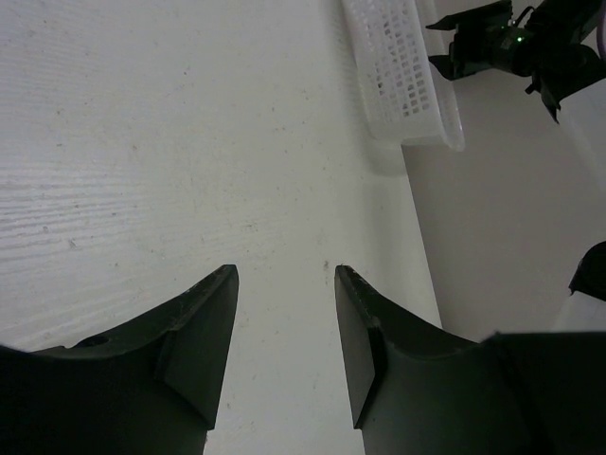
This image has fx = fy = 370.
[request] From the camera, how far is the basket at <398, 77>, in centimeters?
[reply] approx. 50.0 cm
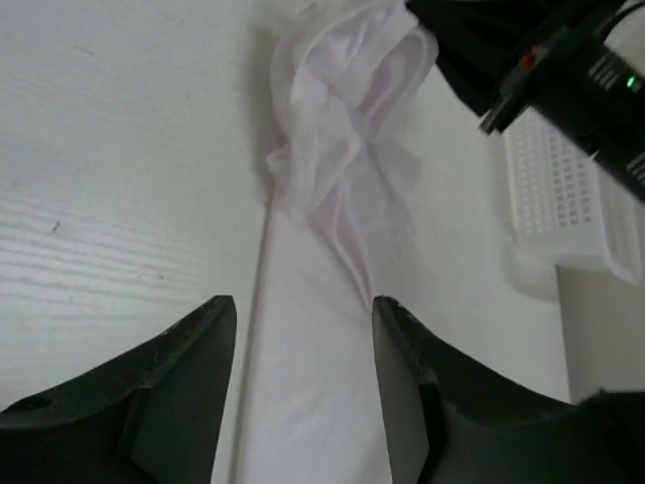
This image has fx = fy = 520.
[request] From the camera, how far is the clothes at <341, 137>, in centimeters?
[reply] approx. 37.1 cm
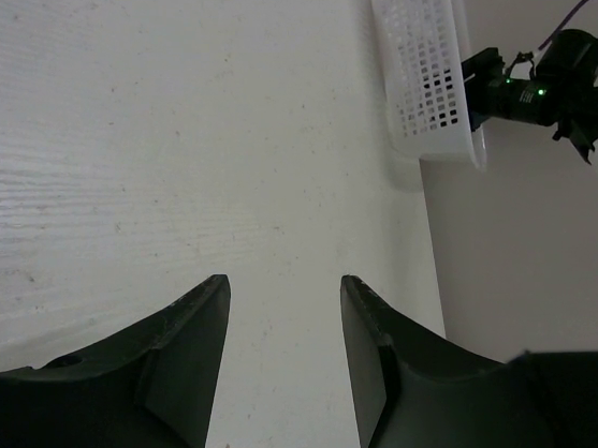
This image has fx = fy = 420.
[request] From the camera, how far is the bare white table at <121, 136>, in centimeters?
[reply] approx. 19.7 cm
